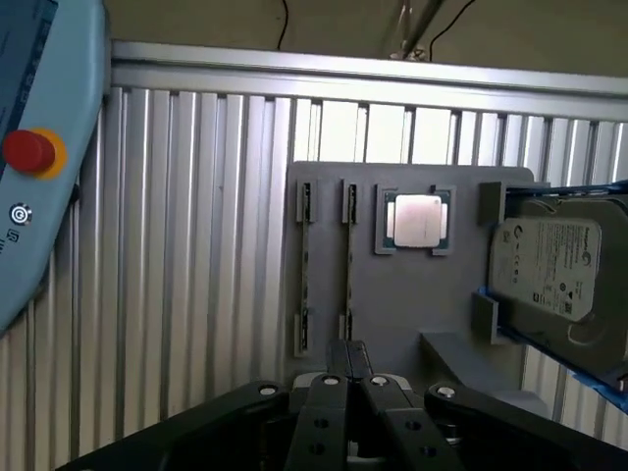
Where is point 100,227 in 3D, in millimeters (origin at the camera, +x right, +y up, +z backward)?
(-183, 11, -330)

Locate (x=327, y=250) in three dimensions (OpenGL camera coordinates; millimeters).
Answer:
(12, -9, -327)

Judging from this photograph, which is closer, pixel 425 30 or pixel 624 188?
pixel 624 188

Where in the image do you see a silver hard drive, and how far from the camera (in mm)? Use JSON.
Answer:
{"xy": [555, 259], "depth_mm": 239}

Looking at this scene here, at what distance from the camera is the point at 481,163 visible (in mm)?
329

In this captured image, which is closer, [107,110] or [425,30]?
[107,110]

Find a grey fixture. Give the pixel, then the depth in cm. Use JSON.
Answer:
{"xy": [412, 314], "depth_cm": 33.2}

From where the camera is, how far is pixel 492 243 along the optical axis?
319 millimetres

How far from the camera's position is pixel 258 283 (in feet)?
1.101

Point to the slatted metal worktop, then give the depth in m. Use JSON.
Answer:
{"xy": [196, 244], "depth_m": 0.332}

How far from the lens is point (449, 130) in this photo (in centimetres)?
32.7

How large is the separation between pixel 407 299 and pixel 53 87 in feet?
1.042

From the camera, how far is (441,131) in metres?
0.326

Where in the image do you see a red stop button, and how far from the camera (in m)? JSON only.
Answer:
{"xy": [27, 150], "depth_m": 0.264}

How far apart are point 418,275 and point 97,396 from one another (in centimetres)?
30.3

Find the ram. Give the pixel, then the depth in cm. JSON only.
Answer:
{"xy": [349, 259], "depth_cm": 32.1}

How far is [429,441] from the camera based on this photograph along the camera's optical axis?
7.7 centimetres

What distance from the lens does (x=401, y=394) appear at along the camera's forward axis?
102 mm

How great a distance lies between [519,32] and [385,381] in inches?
53.29

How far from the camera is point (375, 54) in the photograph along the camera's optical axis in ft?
3.673

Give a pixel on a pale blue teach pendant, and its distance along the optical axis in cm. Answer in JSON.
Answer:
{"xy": [49, 196], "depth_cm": 28.5}

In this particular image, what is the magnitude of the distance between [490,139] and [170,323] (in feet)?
1.048

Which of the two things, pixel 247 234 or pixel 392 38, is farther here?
pixel 392 38
